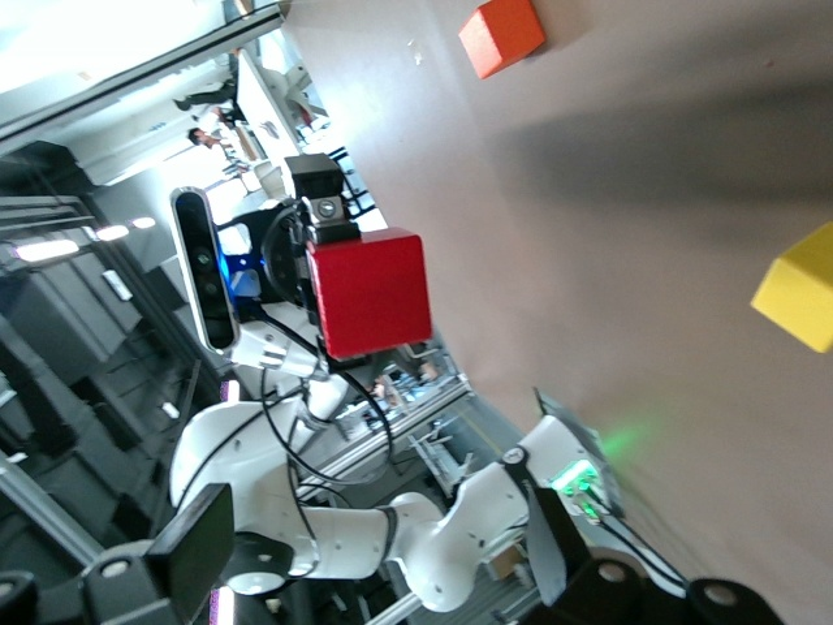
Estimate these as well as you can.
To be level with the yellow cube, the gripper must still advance 14.2 cm.
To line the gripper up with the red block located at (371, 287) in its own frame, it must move 6.4 cm up.
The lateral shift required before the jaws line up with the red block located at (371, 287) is 1.1 cm to the left.
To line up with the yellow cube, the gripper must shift right.
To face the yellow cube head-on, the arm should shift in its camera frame up.
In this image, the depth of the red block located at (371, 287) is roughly 23.3 cm.
